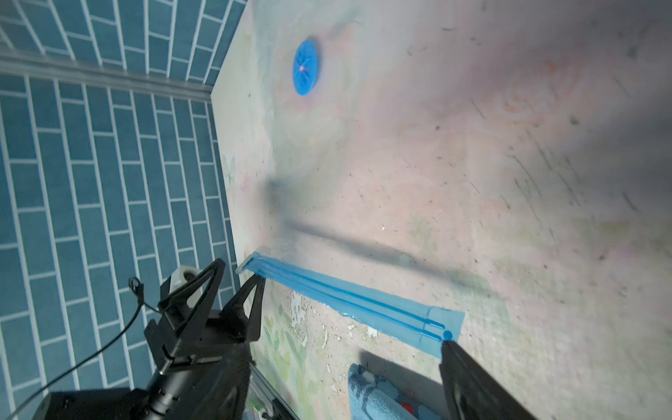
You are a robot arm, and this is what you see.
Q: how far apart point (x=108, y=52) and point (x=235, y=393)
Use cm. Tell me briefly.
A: The distance from point (x=108, y=52) to point (x=235, y=393) is 72.6 cm.
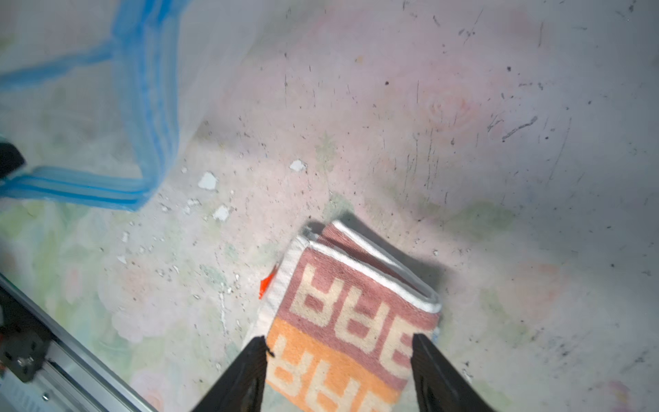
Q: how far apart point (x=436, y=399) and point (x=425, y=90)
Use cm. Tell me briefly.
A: The distance from point (x=436, y=399) to point (x=425, y=90) is 20.4 cm.
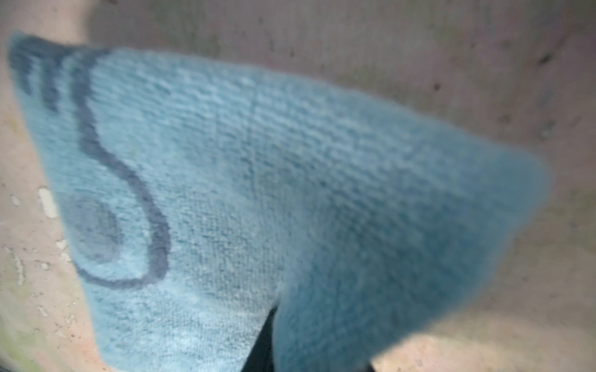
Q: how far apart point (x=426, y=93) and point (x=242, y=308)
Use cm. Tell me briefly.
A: The distance from point (x=426, y=93) to point (x=242, y=308) is 10.7 cm.
